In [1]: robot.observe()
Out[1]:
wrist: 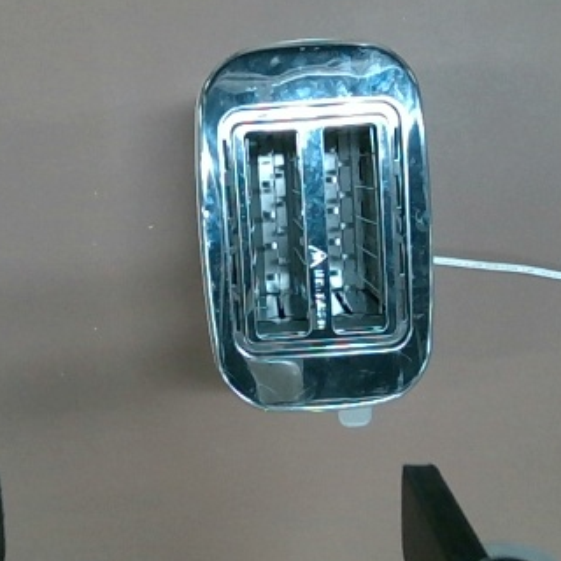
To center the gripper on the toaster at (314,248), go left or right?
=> right
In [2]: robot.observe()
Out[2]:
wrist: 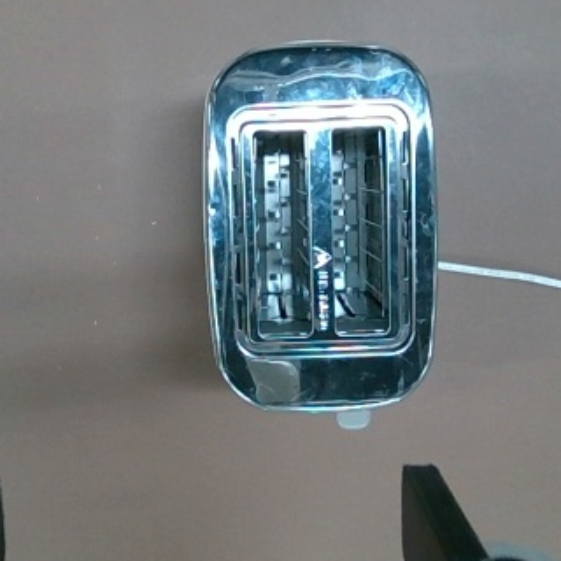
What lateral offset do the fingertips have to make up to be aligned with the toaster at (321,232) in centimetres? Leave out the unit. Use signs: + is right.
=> 6.3
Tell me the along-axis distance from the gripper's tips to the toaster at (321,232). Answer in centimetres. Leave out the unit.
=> 29.5
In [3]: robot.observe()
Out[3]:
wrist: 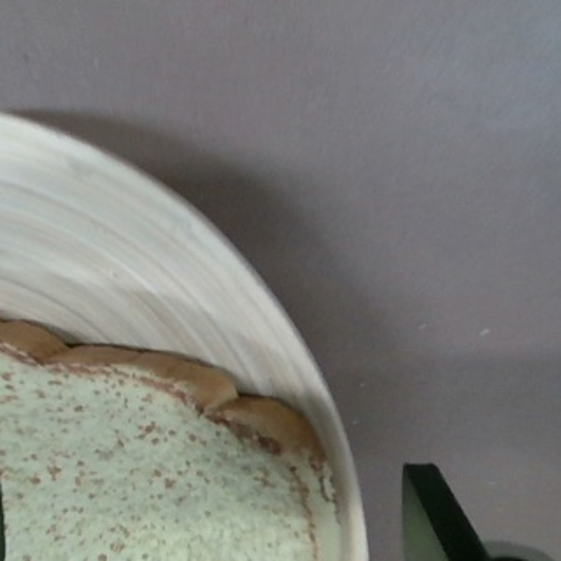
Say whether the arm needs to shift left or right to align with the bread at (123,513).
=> left
